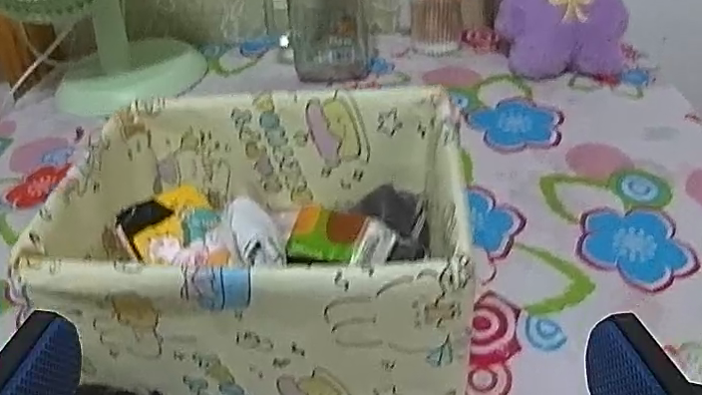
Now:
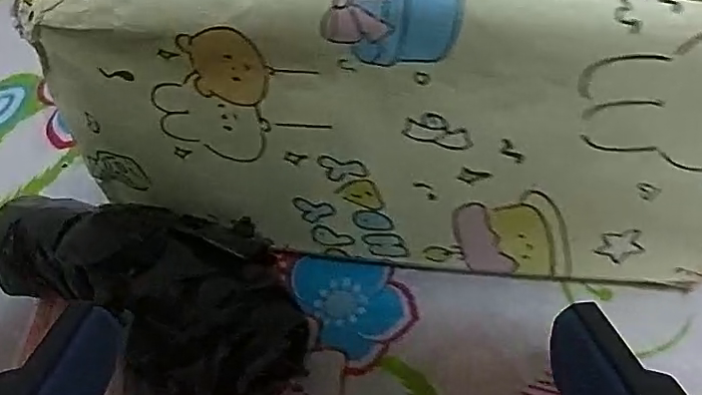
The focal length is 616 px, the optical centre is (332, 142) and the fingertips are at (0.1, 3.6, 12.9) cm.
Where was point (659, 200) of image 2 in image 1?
[397, 369]
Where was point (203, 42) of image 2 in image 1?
[120, 299]
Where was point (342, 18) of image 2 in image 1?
[190, 289]
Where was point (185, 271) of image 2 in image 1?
out of view
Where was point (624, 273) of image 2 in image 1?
out of view
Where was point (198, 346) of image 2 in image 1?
out of view
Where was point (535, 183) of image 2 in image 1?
[317, 364]
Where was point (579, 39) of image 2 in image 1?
[317, 295]
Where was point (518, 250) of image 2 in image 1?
out of view
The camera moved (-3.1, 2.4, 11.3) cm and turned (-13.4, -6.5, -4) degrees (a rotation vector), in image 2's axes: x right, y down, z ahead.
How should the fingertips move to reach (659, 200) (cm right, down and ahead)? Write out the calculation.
In image 1: (397, 369)
Lens distortion: too large to triangulate
Depth: about 13.8 cm
Right of the camera: about 8.2 cm
Down from the camera: about 1.5 cm
Offset = (right, down, depth) - fingertips = (8.2, 1.5, 13.8) - (0.1, 3.6, 12.9) = (8.1, -2.1, 0.9) cm
If I closed now, would that point be between the fingertips? no
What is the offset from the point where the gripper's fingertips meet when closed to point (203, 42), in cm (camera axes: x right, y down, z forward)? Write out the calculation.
In image 1: (120, 299)
Lens distortion: too large to triangulate
Depth: about 13.4 cm
Right of the camera = (x - centre x) * depth / focal length = (203 - 332) * 13.4 / 616 = -2.8 cm
Down from the camera = (y - centre y) * depth / focal length = (42 - 142) * 13.4 / 616 = -2.2 cm
Offset = (right, down, depth) - fingertips = (-2.8, -2.2, 13.4) - (0.1, 3.6, 12.9) = (-2.9, -5.8, 0.5) cm
If I closed now, would that point be between the fingertips? no
